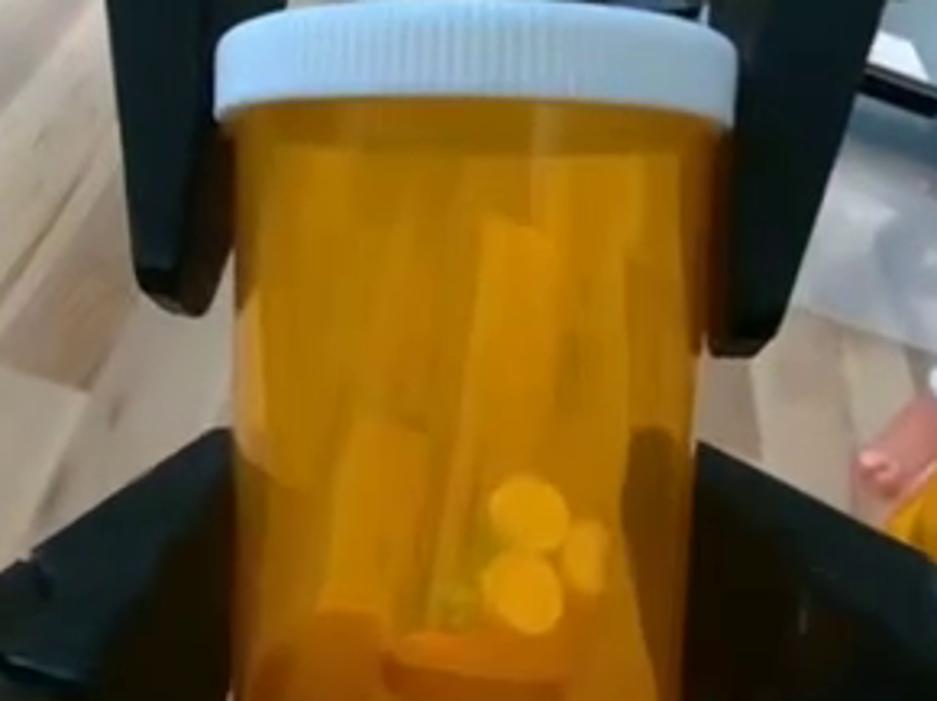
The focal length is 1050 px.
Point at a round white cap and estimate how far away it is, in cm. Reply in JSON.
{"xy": [476, 56], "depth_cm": 7.6}
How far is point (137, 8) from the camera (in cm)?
9.9
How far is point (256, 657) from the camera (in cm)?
8.7
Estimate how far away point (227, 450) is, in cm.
9.7
